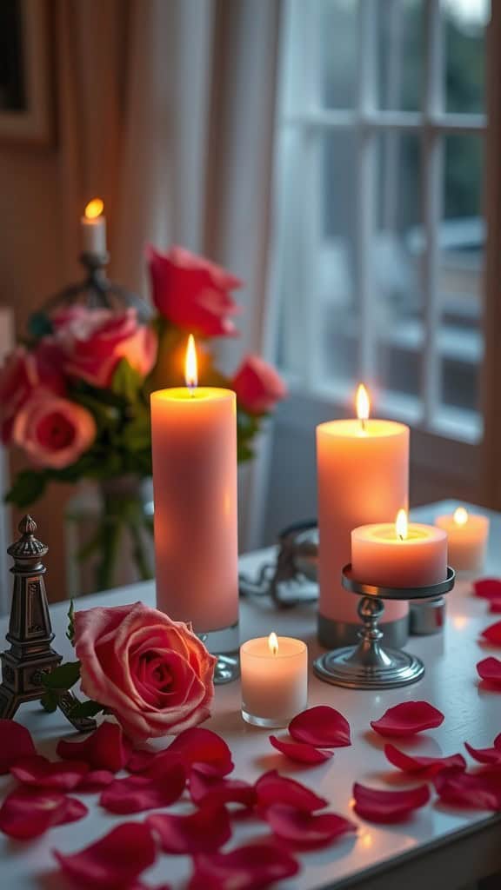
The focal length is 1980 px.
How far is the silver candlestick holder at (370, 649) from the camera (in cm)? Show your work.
Endpoints: (316, 675), (453, 570)
True size ≈ 14.3 cm
Apparent size = √((453 − 316)² + (675 − 570)²) = 173 px
Distance = focal length × true size ÷ apparent size = 1980 × 14.3 ÷ 173 = 163.7 cm
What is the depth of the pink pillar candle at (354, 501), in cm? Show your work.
Endpoints: (354, 419), (354, 625)
True size ≈ 17.4 cm
Apparent size = 625 − 419 = 206 px
Distance = focal length × true size ÷ apparent size = 1980 × 17.4 ÷ 206 = 167.2 cm
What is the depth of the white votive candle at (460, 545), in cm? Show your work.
Endpoints: (462, 507), (462, 574)
True size ≈ 6.4 cm
Apparent size = 574 − 507 = 67 px
Distance = focal length × true size ÷ apparent size = 1980 × 6.4 ÷ 67 = 189.1 cm
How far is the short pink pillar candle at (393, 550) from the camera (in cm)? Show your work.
Endpoints: (351, 552), (447, 552)
True size ≈ 7.6 cm
Apparent size = 447 − 351 = 96 px
Distance = focal length × true size ÷ apparent size = 1980 × 7.6 ÷ 96 = 156.8 cm
